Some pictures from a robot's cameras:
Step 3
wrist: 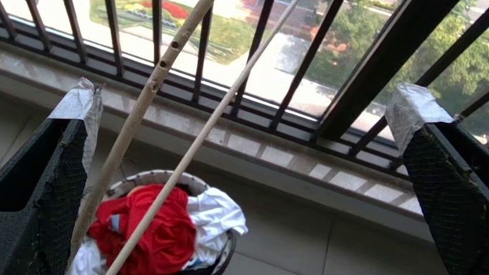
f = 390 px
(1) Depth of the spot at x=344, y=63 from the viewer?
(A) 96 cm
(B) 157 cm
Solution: A
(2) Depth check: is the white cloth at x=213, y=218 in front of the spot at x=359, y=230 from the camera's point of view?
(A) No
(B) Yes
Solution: B
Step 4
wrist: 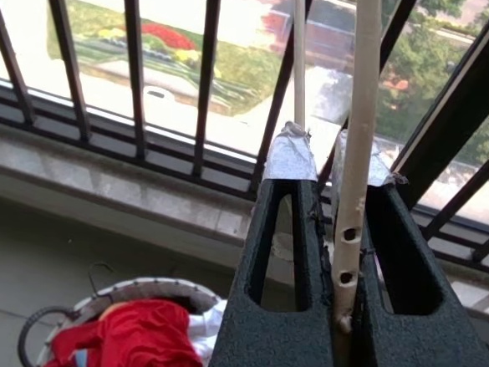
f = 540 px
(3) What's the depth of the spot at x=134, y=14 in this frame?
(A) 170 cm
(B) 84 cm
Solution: B
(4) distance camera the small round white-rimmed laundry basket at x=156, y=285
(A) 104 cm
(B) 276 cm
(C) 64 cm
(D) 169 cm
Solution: A
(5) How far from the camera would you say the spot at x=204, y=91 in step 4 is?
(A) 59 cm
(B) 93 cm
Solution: B
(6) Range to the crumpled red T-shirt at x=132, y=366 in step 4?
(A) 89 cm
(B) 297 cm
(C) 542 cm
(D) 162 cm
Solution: A
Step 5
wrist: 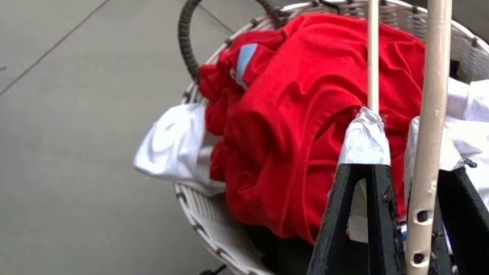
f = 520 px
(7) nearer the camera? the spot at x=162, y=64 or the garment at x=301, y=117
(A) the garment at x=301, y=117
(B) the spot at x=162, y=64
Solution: A
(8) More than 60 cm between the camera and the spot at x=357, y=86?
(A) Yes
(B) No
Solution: B
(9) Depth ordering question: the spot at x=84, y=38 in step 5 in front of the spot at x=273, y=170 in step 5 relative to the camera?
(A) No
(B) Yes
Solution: A
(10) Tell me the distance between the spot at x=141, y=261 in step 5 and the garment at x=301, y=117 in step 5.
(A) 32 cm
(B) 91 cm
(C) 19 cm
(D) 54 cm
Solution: D
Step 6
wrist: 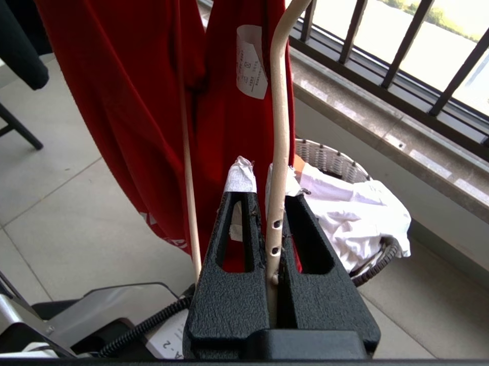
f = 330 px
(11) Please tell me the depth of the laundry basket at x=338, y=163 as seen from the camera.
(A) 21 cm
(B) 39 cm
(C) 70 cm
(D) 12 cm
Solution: C
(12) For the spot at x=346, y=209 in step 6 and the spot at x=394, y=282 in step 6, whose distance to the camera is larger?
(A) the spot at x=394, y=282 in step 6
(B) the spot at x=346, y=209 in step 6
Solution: A
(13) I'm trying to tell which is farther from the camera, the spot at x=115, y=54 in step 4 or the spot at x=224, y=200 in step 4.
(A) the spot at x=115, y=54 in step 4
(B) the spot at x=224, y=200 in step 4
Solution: B
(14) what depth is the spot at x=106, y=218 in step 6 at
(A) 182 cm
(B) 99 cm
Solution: B
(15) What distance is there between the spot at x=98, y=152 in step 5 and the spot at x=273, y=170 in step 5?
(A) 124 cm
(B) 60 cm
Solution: B
